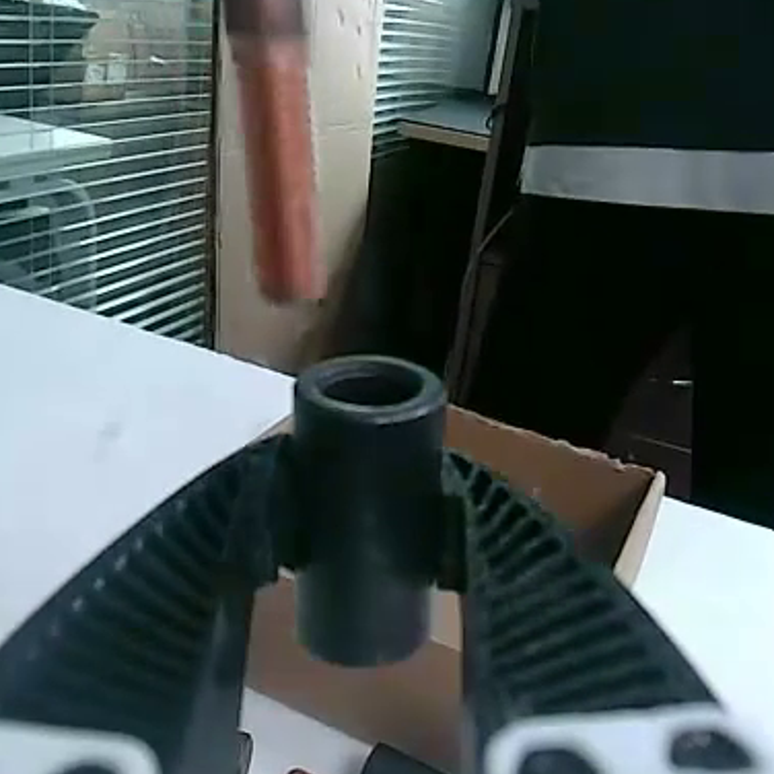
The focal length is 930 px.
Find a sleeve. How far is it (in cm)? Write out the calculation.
Position in the image: (371, 505)
Endpoints: (364, 357), (364, 665)
Size in pixels = 665 - 357 = 308 px
Actual size ≈ 4.5 cm
Distance = focal length · actual size / size in pixels = 930 · 4.5 / 308 = 13.6 cm
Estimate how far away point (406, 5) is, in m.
1.455
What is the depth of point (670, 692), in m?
0.087
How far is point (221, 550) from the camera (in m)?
0.108
